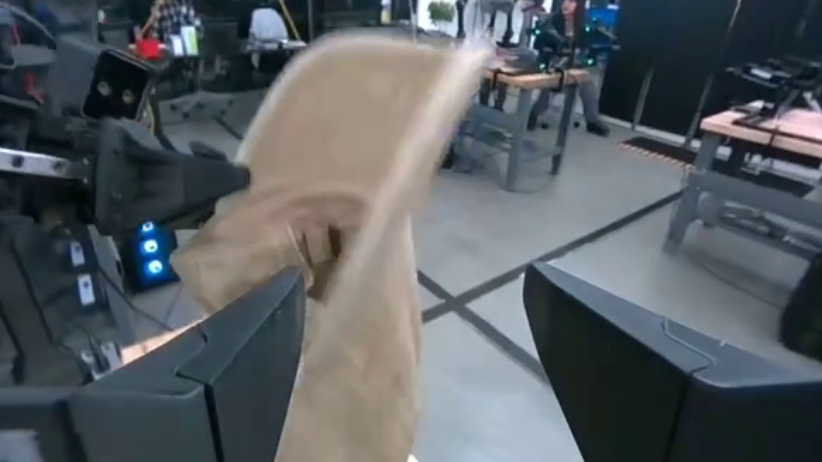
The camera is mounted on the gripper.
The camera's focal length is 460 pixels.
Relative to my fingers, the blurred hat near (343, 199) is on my left.
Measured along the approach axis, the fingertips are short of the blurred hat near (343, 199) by 11.3 cm.
